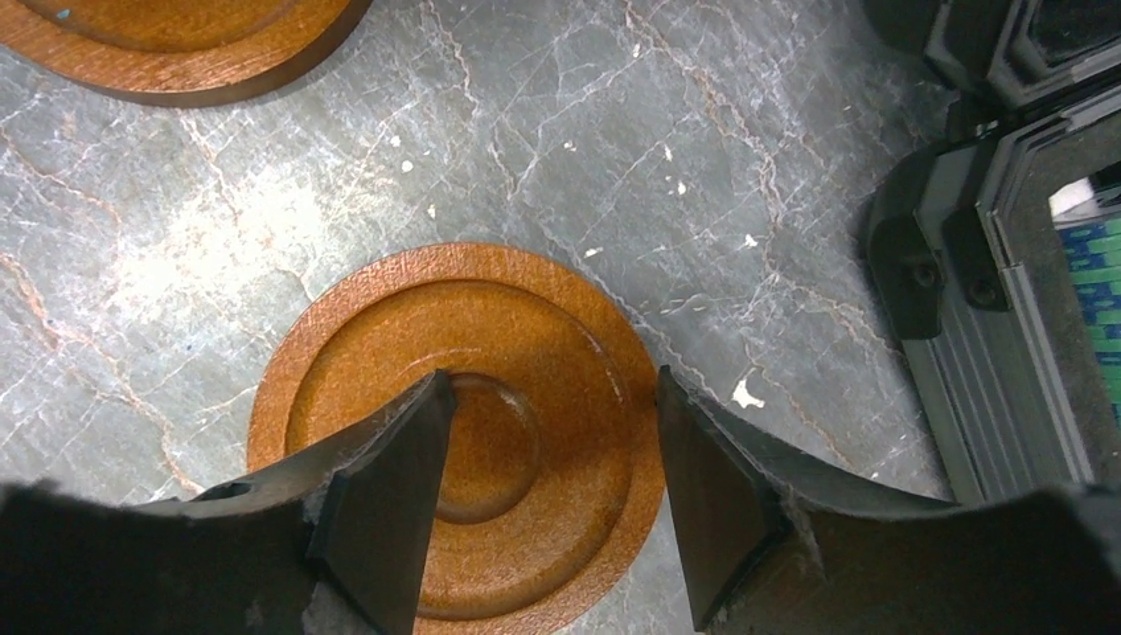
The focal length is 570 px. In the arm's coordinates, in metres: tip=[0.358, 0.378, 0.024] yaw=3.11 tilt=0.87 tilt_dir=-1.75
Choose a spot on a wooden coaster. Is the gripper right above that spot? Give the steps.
Wooden coaster: pixel (472, 310)
Spot straight below the gripper: (547, 380)
Gap right in the picture ≈ -0.021 m
Gap up in the picture ≈ 0.019 m
Picture right, in the arm's axes = (cos(yaw), sin(yaw)) = (cos(3.11), sin(3.11)) = (-1.000, 0.032)
Picture up, in the arm's axes = (-sin(yaw), cos(yaw)) = (-0.032, -1.000)
Move = gap right × picture right + gap up × picture up = -0.021 × (-1.000, 0.032) + 0.019 × (-0.032, -1.000) = (0.020, -0.020) m
Goal = tip + move = (0.358, 0.378) + (0.020, -0.020) = (0.378, 0.358) m
Length of the move = √(0.020² + (-0.020)²) = 0.028 m
Lined up (within 0.02 m)? 0.028 ≥ 0.02, so no
